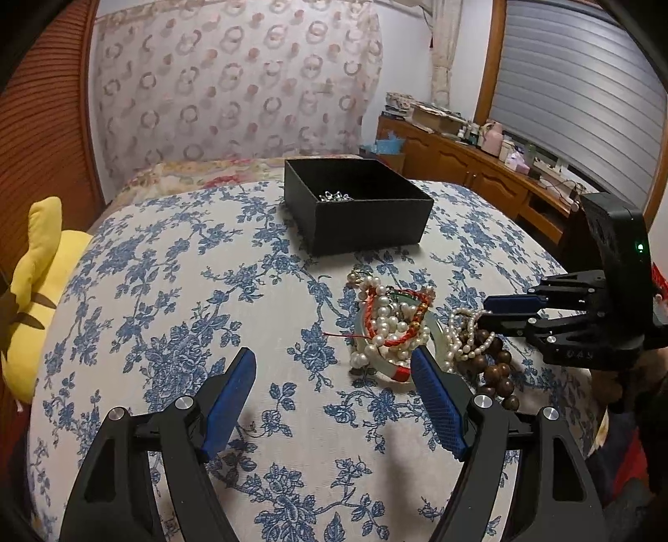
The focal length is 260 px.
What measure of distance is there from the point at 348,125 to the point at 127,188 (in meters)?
1.771

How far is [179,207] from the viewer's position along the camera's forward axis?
0.294 metres

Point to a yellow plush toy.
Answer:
(37, 292)

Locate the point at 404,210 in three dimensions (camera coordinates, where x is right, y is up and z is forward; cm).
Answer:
(6.9, 5.9, 24.0)

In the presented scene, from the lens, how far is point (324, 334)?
0.580 feet

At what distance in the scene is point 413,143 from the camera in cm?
174.2

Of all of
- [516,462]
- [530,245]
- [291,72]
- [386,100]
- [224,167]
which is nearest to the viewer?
[516,462]

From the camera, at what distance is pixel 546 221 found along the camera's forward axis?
3.114 ft

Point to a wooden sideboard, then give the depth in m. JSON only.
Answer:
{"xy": [481, 167], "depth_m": 1.271}

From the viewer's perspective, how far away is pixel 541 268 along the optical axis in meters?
0.297

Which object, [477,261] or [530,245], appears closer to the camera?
[477,261]

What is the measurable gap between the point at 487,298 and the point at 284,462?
21.0 cm

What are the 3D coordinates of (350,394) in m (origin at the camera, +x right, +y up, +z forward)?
(0.010, -0.075, 0.144)

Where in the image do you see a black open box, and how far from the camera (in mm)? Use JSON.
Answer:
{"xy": [355, 204], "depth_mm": 215}

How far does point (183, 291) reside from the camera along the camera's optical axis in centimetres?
18.8

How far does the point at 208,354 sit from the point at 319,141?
218.3 cm

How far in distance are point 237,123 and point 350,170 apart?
1.841 meters

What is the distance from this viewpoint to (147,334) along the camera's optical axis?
0.498 feet

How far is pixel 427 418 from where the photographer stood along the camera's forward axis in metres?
0.134

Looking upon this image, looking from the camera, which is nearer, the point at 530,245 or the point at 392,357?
the point at 392,357
